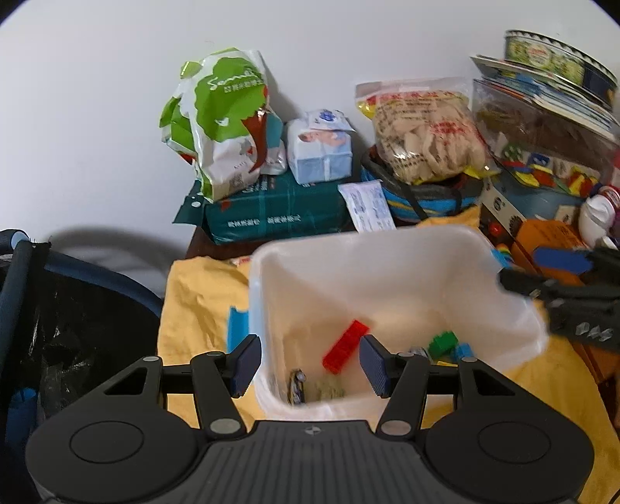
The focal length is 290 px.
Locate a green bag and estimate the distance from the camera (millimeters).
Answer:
(223, 116), 431 millimeters

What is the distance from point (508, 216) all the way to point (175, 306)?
0.712 m

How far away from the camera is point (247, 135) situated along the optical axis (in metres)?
0.443

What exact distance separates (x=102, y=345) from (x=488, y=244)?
76.3 centimetres

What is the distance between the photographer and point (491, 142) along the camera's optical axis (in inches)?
19.55

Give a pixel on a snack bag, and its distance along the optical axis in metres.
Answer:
(422,132), 0.461 metres

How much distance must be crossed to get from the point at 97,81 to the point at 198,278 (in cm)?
54.8

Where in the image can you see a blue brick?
(465,351)

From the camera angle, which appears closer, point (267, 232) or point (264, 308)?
point (264, 308)

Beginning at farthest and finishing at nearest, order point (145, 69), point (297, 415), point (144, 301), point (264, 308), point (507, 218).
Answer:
1. point (144, 301)
2. point (507, 218)
3. point (145, 69)
4. point (264, 308)
5. point (297, 415)

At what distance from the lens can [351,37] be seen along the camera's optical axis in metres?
0.446

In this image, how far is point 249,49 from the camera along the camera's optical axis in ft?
1.482

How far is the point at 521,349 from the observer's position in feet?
0.649

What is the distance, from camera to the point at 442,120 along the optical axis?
45.0cm

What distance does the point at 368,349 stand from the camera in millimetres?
119

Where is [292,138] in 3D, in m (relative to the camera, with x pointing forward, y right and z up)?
(0.480, -0.031, 0.246)

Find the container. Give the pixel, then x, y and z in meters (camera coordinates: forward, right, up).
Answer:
(388,240), at (0.314, 0.088, 0.038)

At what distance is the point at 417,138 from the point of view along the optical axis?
1.522 ft

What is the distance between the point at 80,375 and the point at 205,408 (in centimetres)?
62.1

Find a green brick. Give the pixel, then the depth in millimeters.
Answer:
(443,343), 340 millimeters

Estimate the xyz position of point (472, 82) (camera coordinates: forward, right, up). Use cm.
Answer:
(50.4, 39.7, 46.7)

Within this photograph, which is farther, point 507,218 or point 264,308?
point 507,218

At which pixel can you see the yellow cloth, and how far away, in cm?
(198, 295), 43.1 cm
